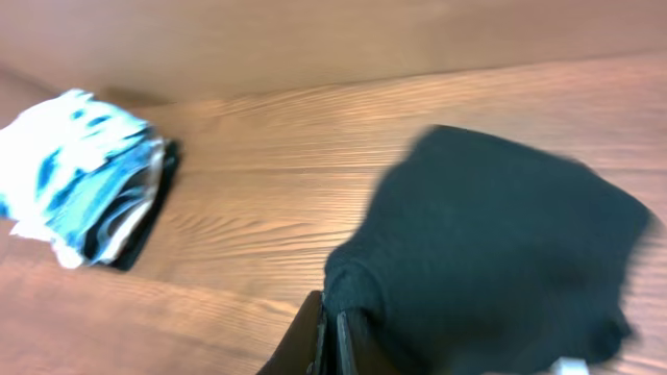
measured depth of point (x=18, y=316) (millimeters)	676
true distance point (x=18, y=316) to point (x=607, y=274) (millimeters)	992
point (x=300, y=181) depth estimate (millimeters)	553
